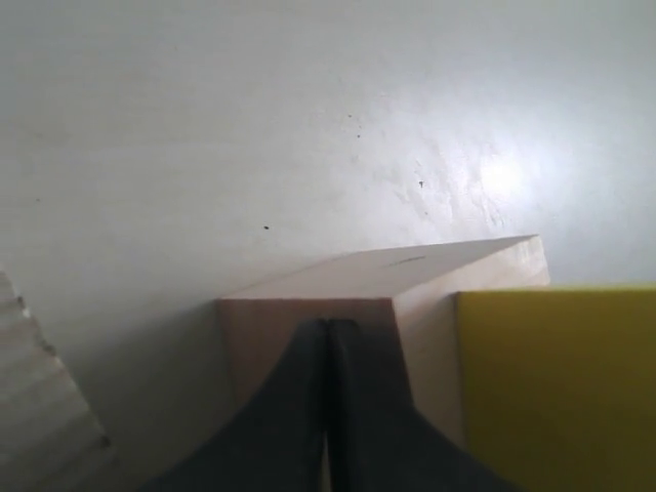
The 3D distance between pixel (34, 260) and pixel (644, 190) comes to 0.557 m.
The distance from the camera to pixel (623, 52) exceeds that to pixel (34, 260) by 0.388 m.
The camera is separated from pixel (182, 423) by 0.159 m.
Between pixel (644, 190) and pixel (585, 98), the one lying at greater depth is pixel (644, 190).
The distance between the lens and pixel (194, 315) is 0.166 m.
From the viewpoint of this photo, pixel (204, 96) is 0.178 m away.
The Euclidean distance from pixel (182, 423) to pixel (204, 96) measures 0.109 m.
